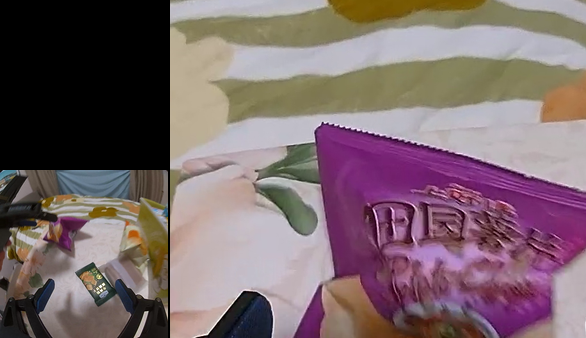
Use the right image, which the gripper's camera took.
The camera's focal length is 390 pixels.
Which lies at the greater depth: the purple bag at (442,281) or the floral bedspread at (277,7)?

The floral bedspread is the farther one.

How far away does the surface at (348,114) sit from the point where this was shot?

46.5cm or so.

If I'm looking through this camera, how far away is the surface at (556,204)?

I'd say 14.6cm.

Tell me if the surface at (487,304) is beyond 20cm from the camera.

No

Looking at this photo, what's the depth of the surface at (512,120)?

47.5cm or so.

